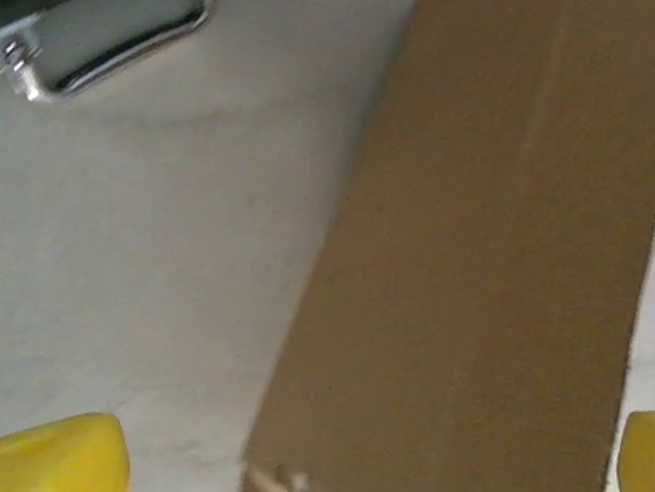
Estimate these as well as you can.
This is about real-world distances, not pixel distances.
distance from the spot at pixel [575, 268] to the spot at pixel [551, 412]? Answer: 3.7 cm
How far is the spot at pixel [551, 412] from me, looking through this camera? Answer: 15.0 cm
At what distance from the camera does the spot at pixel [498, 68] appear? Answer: 24.3 cm
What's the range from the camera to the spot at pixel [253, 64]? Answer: 34.5 cm
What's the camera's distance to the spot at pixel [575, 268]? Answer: 16.1 cm
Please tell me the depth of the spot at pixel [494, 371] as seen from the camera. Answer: 17.6 cm
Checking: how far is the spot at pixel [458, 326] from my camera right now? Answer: 20.1 cm
